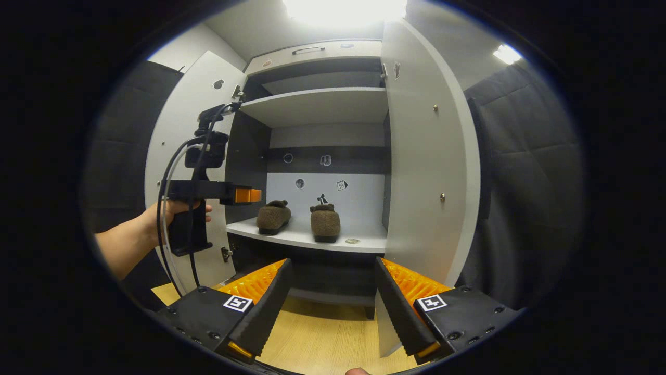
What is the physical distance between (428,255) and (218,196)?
0.281 metres

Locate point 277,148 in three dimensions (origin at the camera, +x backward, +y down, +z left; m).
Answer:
(-0.680, -0.213, 0.247)

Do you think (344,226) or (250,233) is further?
(344,226)

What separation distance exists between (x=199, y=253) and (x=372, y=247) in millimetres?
446

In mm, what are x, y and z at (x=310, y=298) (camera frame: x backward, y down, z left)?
(-364, 330, 63)

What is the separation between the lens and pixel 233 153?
0.462 meters

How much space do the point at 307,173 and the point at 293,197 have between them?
0.125 metres

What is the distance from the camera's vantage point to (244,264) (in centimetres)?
48.6

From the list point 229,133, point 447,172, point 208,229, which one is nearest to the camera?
point 447,172

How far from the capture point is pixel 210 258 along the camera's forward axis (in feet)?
1.105

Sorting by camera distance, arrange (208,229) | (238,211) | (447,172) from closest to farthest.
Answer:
(447,172)
(208,229)
(238,211)

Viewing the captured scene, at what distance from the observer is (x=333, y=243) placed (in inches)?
15.42

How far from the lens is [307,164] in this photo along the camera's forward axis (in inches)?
26.43

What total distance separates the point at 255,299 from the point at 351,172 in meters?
0.612

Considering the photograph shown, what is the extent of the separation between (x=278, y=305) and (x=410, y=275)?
0.101 m

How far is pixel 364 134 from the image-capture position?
0.637 metres

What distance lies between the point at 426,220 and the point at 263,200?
652 millimetres

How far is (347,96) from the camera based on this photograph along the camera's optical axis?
1.379ft

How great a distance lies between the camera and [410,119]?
0.689 feet

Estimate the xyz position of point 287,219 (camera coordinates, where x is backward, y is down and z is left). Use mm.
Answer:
(-537, 104, 154)

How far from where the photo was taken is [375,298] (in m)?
0.358

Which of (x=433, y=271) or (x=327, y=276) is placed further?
(x=327, y=276)

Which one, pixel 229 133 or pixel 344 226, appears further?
pixel 344 226
